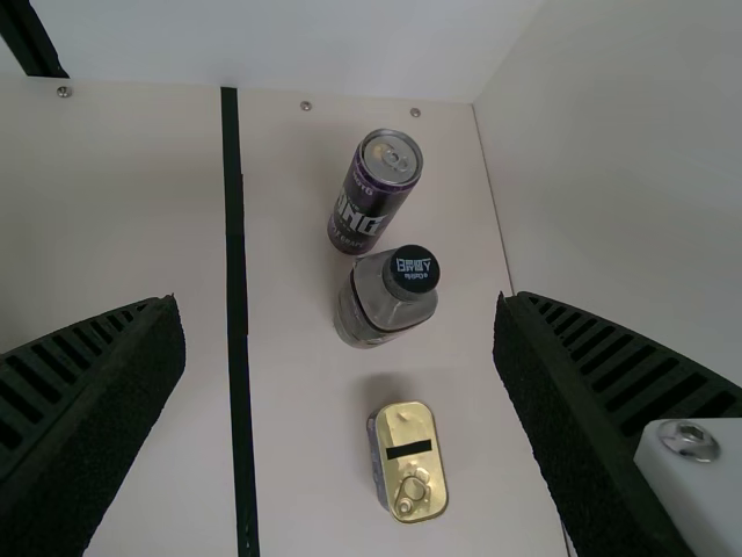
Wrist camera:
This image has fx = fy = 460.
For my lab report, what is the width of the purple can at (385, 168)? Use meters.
About 0.052 m across.

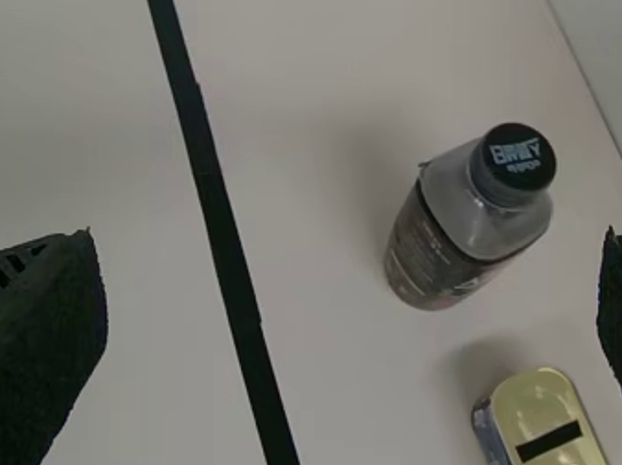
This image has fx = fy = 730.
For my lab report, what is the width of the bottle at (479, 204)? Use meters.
About 0.065 m across.

